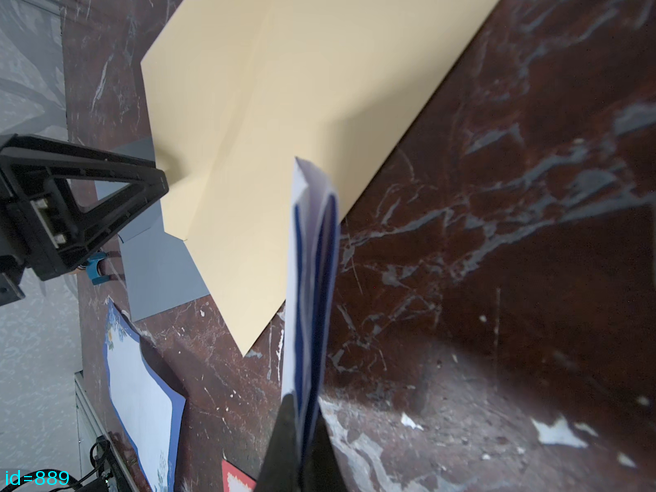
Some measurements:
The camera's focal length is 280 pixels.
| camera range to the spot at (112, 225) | 17.6 centimetres. |
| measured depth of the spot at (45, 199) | 13.9 centimetres. |
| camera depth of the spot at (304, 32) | 14.2 centimetres. |
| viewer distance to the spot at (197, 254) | 21.8 centimetres. |
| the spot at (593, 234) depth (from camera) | 9.0 centimetres. |
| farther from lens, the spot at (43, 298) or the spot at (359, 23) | The spot at (43, 298). |
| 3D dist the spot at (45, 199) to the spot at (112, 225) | 4.0 centimetres. |
